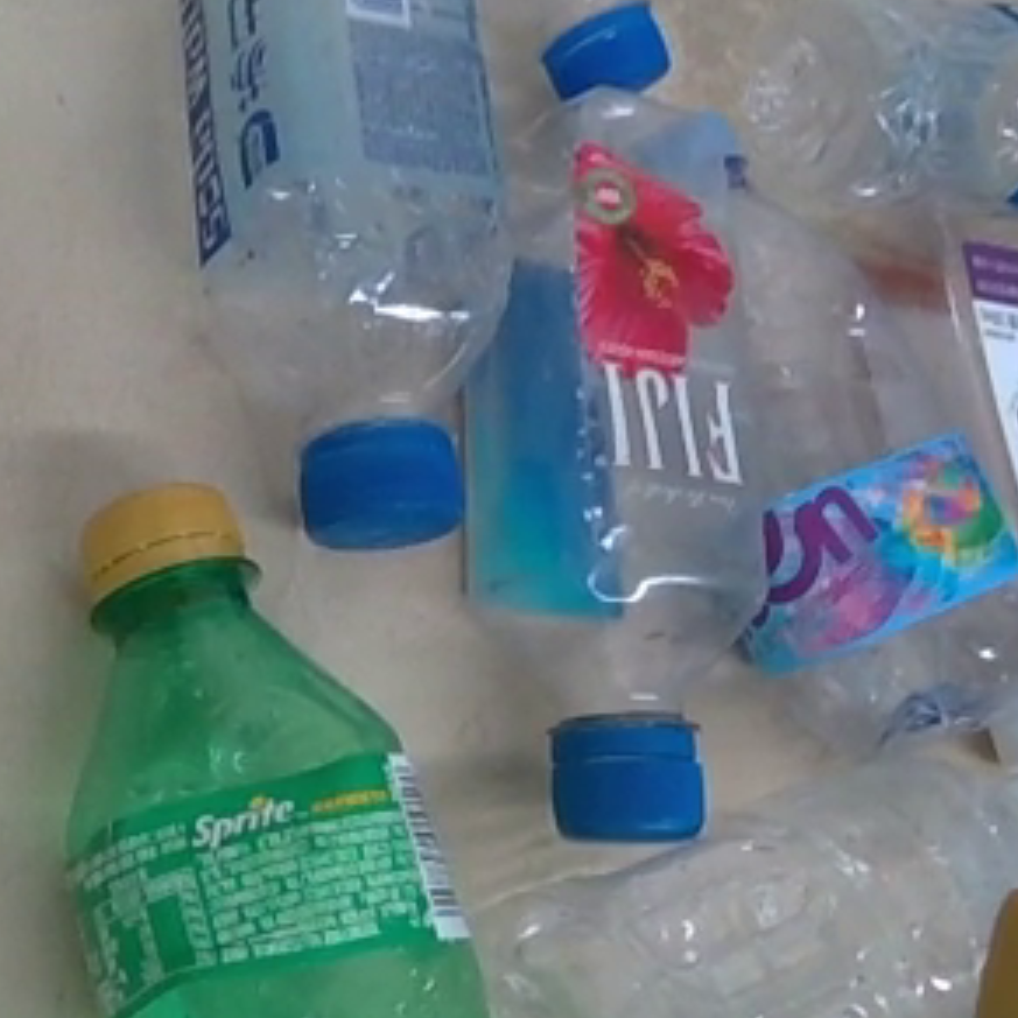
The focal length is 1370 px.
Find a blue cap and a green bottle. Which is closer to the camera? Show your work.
Blue cap: pixel (627, 767), depth ≈ 27.1 cm
Green bottle: pixel (288, 977), depth ≈ 20.4 cm
Comparison: 20.4 < 27.1
Closer: green bottle
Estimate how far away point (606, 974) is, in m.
0.24
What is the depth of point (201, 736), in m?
0.23
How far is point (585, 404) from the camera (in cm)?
27.7
